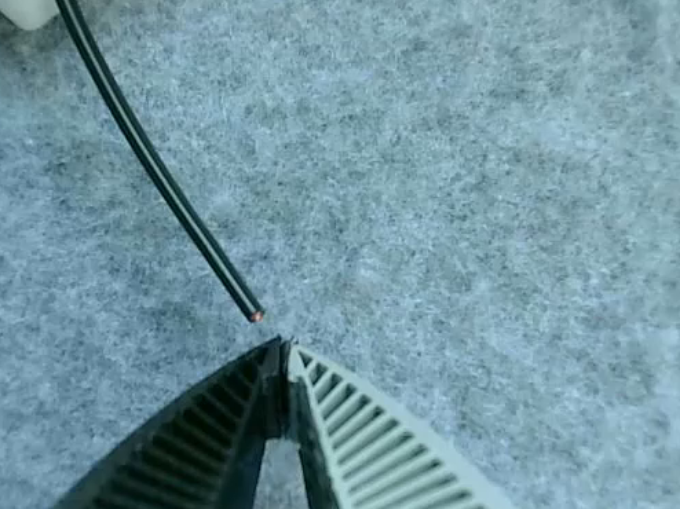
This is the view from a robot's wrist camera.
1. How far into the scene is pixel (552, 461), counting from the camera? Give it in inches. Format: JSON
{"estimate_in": 5.9}
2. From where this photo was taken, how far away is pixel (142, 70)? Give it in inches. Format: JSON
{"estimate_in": 6.3}
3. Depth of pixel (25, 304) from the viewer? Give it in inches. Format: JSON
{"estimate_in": 5.9}
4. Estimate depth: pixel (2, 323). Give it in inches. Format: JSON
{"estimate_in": 5.9}
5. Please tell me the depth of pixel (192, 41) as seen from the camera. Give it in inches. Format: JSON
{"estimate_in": 6.3}
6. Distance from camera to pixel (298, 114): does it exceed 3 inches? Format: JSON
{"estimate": true}
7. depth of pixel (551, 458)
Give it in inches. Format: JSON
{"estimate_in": 5.8}
